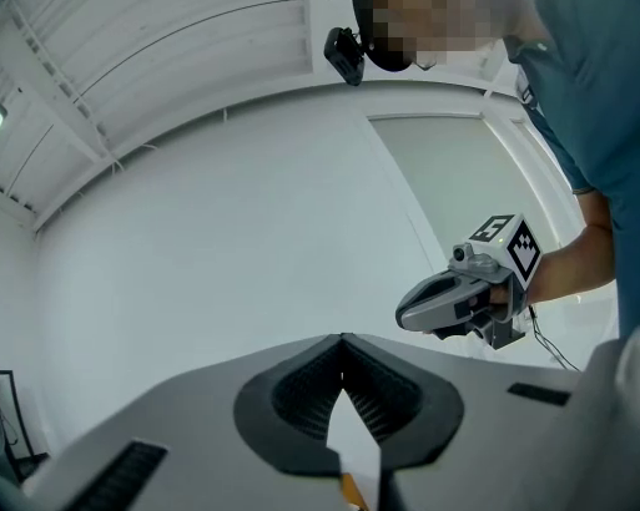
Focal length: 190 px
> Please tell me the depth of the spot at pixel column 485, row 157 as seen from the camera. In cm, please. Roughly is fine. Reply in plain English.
The spot at pixel column 485, row 157 is at a depth of 112 centimeters.
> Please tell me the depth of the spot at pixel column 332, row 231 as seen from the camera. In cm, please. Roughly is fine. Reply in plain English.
The spot at pixel column 332, row 231 is at a depth of 80 centimeters.
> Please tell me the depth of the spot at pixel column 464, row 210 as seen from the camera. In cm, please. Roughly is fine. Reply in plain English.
The spot at pixel column 464, row 210 is at a depth of 97 centimeters.
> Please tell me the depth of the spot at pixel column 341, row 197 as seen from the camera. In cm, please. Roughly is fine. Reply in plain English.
The spot at pixel column 341, row 197 is at a depth of 85 centimeters.
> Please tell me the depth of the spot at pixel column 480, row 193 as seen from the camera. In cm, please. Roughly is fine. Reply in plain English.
The spot at pixel column 480, row 193 is at a depth of 101 centimeters.
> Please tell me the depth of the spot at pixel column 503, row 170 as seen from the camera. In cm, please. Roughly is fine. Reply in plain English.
The spot at pixel column 503, row 170 is at a depth of 108 centimeters.
